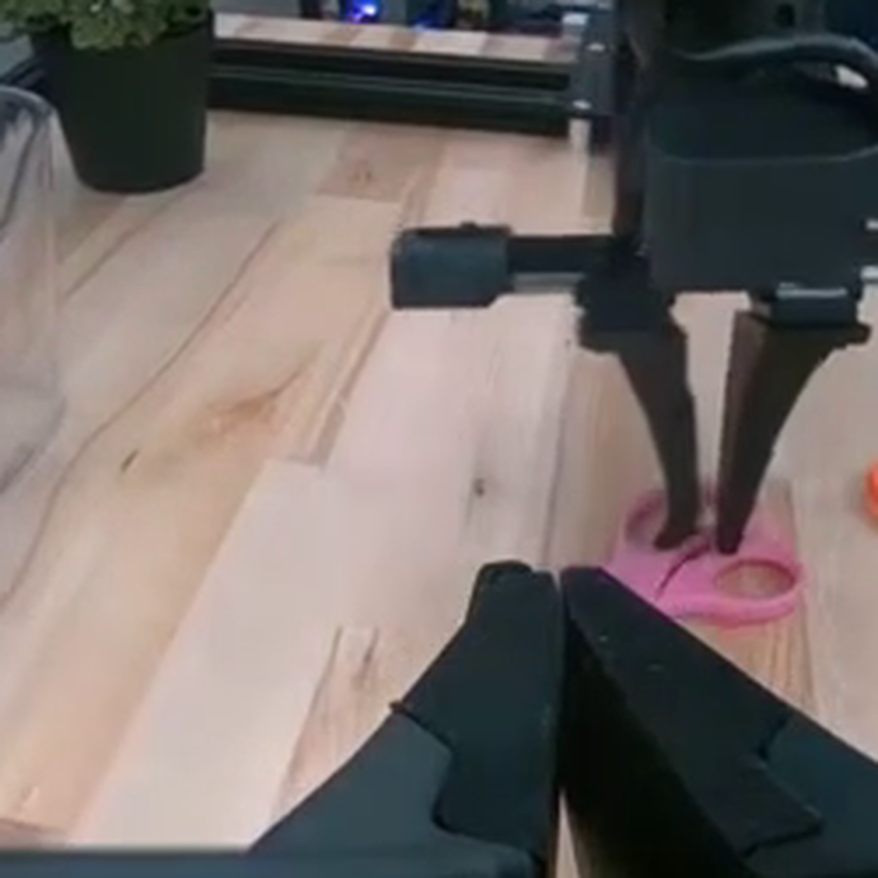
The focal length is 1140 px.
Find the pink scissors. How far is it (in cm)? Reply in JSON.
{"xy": [655, 564], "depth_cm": 34.3}
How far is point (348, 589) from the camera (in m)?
0.33
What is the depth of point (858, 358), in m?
0.45
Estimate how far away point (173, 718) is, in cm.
29.0
